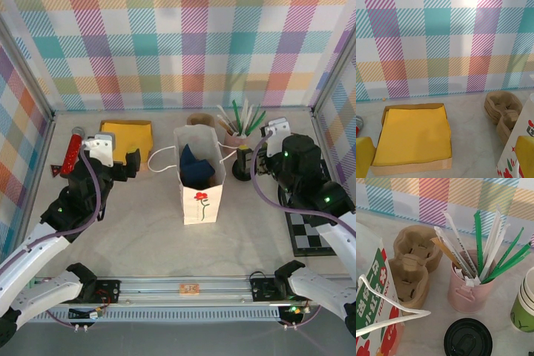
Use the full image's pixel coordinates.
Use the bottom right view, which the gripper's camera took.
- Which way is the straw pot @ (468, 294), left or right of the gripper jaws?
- Right, as far as I can tell.
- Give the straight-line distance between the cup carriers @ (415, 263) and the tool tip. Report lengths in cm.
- My estimate: 37.4 cm.
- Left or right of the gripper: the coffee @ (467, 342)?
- I'm going with right.
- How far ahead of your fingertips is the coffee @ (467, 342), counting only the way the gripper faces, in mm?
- About 229 mm.
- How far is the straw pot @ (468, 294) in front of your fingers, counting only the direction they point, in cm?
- Around 27.7 cm forward.
